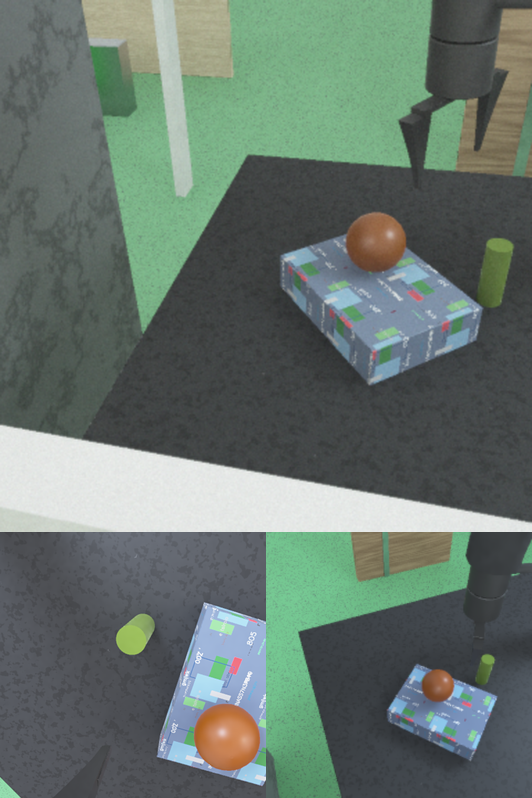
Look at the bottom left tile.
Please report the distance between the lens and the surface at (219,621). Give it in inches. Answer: 10.1 in
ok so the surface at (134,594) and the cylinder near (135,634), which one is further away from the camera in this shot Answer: The surface at (134,594)
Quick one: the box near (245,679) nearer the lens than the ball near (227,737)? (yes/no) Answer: No
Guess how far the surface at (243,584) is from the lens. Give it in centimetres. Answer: 28.5 cm
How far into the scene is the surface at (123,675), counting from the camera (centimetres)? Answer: 34.8 cm
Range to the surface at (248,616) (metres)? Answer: 0.292 m
